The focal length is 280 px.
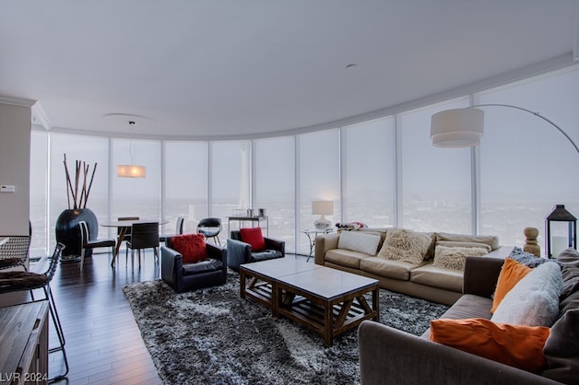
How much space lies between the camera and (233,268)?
4.85m

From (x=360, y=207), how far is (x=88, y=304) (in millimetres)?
4546

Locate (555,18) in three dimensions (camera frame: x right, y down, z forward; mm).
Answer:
(2406, -1572, 2499)

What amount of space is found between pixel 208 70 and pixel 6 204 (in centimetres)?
381

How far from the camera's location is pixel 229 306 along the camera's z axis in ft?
10.8

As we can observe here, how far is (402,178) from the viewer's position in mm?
4901

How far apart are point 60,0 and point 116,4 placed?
0.41 m

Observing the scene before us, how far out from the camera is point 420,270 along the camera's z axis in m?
3.45

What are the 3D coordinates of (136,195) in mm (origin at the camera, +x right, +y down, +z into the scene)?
(-3775, 78, 6908)

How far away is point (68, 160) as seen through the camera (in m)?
6.22

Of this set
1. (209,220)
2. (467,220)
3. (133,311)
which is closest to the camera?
(133,311)

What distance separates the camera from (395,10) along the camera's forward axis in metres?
2.33

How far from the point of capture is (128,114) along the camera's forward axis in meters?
5.20

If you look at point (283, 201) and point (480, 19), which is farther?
point (283, 201)

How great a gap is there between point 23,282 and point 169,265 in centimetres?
200

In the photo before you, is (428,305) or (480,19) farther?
(428,305)

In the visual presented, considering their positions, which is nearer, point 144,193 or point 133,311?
point 133,311

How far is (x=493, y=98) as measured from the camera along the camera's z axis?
3.90 metres

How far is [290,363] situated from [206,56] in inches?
123

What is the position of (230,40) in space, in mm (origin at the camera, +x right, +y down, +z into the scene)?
(-589, -1512, 2760)

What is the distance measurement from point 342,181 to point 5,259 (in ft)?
16.5

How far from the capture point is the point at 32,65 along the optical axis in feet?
10.6

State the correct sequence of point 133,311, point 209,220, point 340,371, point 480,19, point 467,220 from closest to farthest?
1. point 340,371
2. point 480,19
3. point 133,311
4. point 467,220
5. point 209,220
